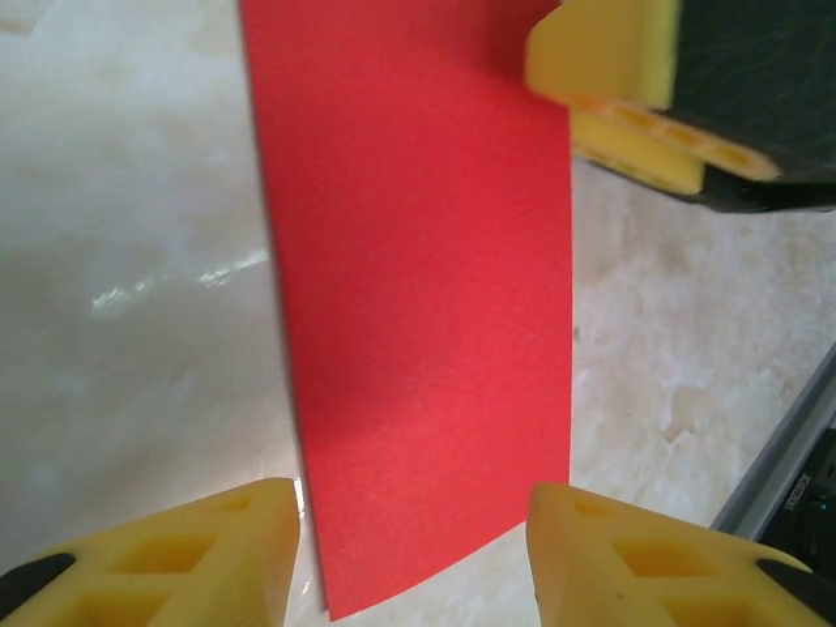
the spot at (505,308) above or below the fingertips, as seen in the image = above
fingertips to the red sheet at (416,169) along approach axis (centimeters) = 8.0
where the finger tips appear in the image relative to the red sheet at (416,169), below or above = below
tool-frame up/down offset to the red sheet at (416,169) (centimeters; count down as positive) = -4.6
